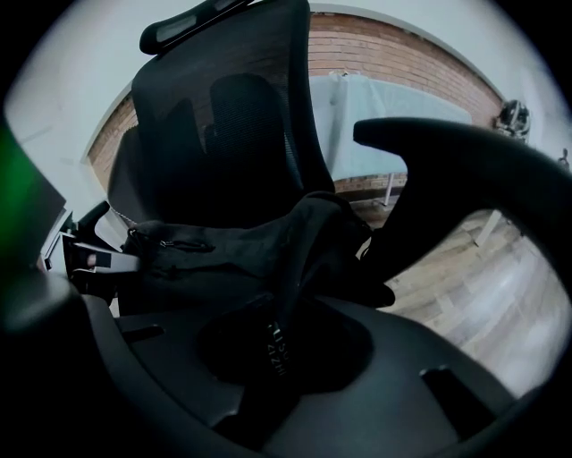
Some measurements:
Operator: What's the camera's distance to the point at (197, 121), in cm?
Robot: approximately 20.7 centimeters
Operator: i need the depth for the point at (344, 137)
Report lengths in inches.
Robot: approximately 11.3 inches
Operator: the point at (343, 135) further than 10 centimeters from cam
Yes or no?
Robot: yes
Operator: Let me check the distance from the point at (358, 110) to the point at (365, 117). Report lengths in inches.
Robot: approximately 1.0 inches
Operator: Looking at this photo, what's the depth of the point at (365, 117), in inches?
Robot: approximately 10.1 inches
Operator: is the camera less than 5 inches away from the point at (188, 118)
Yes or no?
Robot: no
